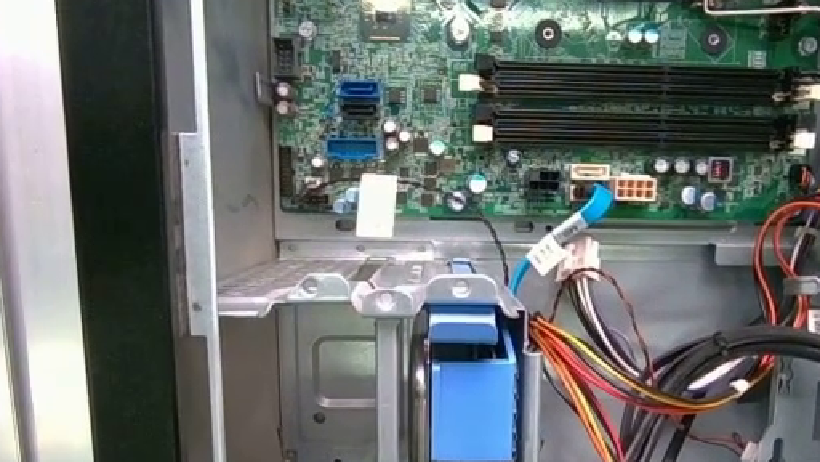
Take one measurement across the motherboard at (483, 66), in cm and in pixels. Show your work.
True span ≈ 24.1 cm
Opposite edges: (274, 66), (815, 66)
Span in pixels = 815 − 274 = 541 px
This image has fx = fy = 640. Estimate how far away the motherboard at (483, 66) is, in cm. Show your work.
Depth = focal length × true span / span in pixels = 640 × 24.1 / 541 = 28.5 cm
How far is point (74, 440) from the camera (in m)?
0.318
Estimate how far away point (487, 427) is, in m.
0.159
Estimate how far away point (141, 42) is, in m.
0.126
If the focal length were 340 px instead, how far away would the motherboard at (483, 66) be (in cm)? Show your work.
Depth = focal length × true span / span in pixels = 340 × 24.1 / 541 = 15.1 cm
